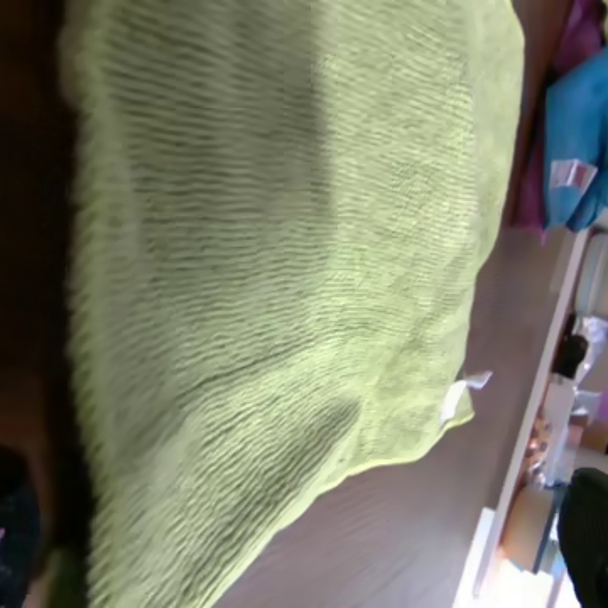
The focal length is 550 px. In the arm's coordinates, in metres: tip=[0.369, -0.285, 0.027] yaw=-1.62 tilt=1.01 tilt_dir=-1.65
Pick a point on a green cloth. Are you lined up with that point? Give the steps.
Green cloth: at (296, 125)
Spot straight below the gripper: (130, 423)
Gap right in the image ≈ 0.061 m
Gap up in the image ≈ 0.051 m
Image right, in the arm's axes = (cos(yaw), sin(yaw)) = (cos(-1.62), sin(-1.62)) = (-0.049, -0.999)
Image up, in the arm's axes = (-sin(yaw), cos(yaw)) = (0.999, -0.049)
Move = gap right · image right + gap up · image up = 0.061 · (-0.049, -0.999) + 0.051 · (0.999, -0.049) = (0.048, -0.063) m
Goal = tip + move = (0.369, -0.285) + (0.048, -0.063) = (0.417, -0.348) m
Length of the move = √(0.048² + (-0.063)²) = 0.079 m
Lined up (within 0.02 m)? 0.079 ≥ 0.02, so no
